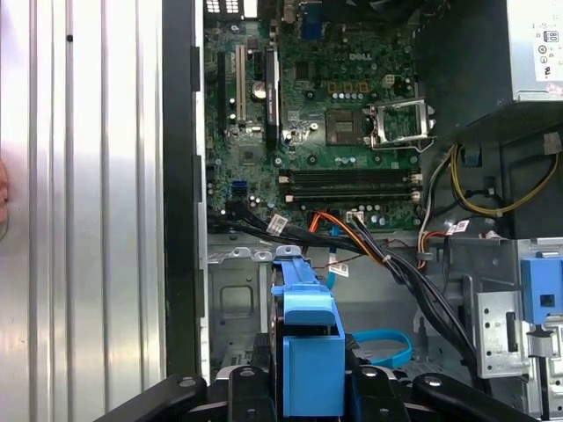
pixel (494, 34) depth estimate:
28.1 cm
nearer item, pixel (190, 170) vs pixel (248, 285):
pixel (190, 170)
depth reading for pixel (215, 301):
39.1 cm
pixel (508, 38) camera distance:
26.7 cm
pixel (339, 103) observed depth:
39.9 cm
